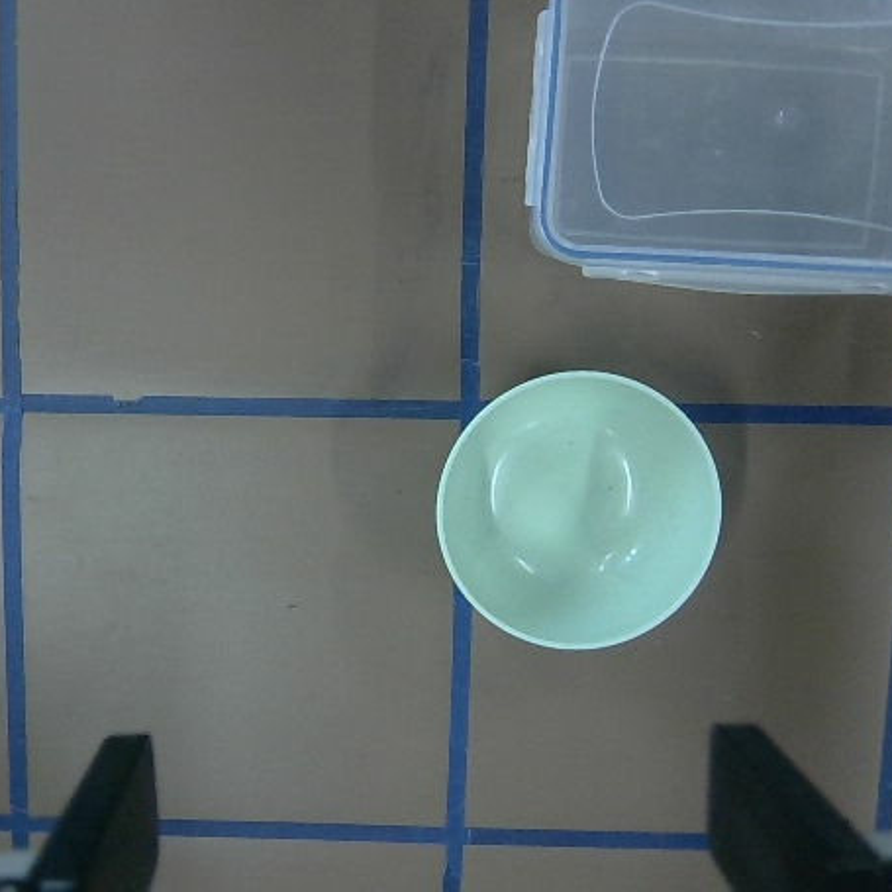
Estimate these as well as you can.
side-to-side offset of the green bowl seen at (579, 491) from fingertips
right by 102 mm
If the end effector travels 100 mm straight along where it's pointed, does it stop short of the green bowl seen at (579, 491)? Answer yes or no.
yes
